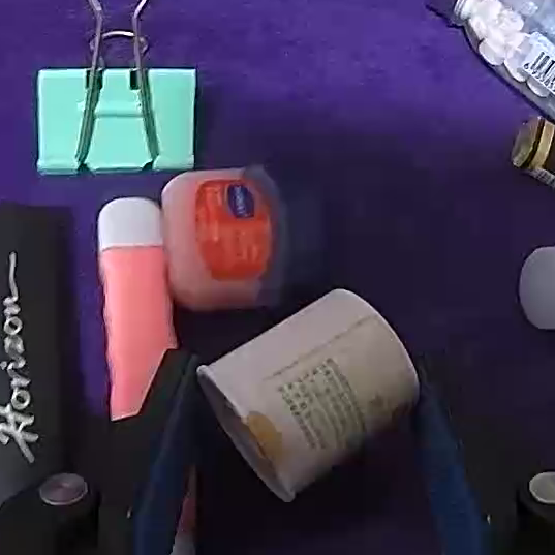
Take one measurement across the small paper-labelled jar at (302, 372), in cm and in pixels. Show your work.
Real span ≈ 2.6 cm
Edges: (270, 328), (358, 449)
Span in the image = sqrt((358 - 270)^2 + (449 - 328)^2) = 150 px
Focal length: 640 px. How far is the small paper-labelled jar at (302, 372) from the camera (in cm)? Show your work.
Depth = focal length * real span / span in the image = 640 * 2.6 / 150 = 11.1 cm
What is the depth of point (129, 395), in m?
0.12
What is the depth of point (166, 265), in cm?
13.8
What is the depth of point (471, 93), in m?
0.21
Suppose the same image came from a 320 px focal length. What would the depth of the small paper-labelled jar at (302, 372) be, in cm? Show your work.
Depth = focal length * real span / span in the image = 320 * 2.6 / 150 = 5.5 cm
